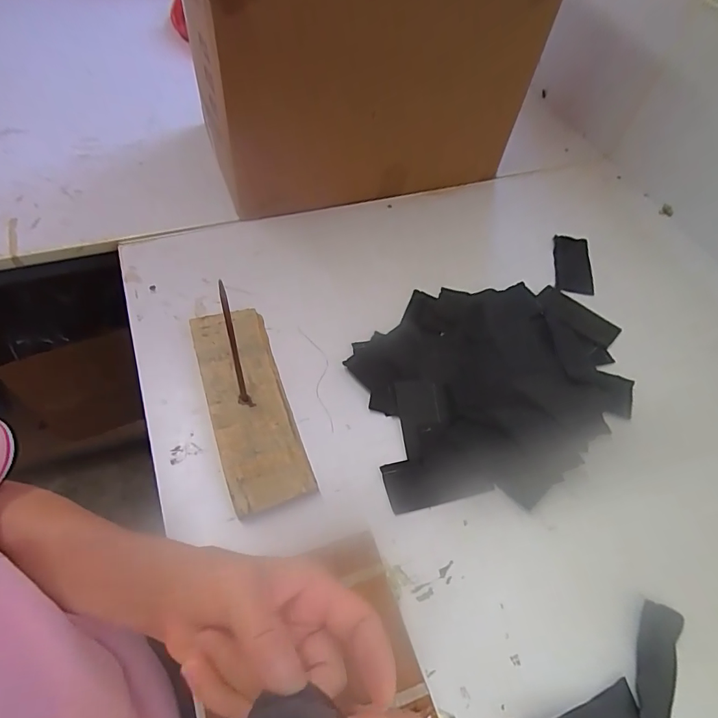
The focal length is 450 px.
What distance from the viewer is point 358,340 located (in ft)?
1.934

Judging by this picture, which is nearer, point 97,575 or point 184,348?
point 97,575

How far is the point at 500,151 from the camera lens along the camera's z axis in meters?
0.795

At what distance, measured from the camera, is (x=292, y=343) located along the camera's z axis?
59.1 cm

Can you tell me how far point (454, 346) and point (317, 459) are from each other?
227 millimetres

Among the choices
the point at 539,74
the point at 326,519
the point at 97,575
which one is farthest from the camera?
the point at 539,74

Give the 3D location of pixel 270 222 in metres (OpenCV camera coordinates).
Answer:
(-0.141, -0.213, 0.730)

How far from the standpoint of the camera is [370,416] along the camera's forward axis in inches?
20.79

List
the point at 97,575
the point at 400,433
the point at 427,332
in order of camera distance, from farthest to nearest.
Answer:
the point at 427,332, the point at 400,433, the point at 97,575

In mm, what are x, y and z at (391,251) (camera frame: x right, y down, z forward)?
(49, -162, 710)

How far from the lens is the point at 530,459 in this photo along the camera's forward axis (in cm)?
49.4

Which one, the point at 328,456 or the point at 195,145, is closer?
the point at 328,456

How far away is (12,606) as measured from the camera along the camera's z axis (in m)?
0.226

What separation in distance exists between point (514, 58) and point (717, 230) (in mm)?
430

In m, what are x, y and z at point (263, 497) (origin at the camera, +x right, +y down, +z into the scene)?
(-0.097, 0.141, 0.442)

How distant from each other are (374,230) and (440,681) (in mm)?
607

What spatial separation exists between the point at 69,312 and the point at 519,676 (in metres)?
1.099

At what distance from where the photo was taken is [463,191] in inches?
31.88

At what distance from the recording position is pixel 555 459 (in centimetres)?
49.7

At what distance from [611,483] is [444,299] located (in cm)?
31.2

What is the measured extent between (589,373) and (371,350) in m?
0.272

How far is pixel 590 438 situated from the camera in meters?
0.521

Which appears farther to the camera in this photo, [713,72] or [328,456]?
[713,72]
